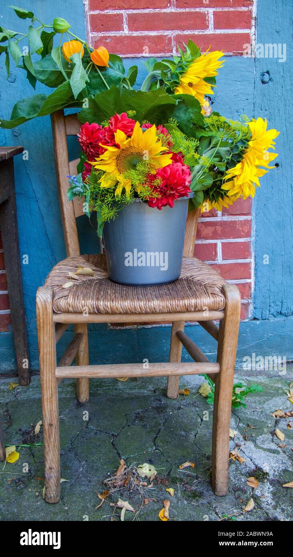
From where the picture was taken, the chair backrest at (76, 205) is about 147.5 cm away.
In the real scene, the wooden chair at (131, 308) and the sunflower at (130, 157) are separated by 30.8 cm, point to point.
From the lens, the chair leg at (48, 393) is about 118.8 cm away.
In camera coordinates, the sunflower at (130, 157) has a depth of 111.3 cm.
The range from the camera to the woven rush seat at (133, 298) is 116.5 cm.
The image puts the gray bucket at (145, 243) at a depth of 119.2 cm.
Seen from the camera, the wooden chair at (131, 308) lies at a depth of 115.2 cm.
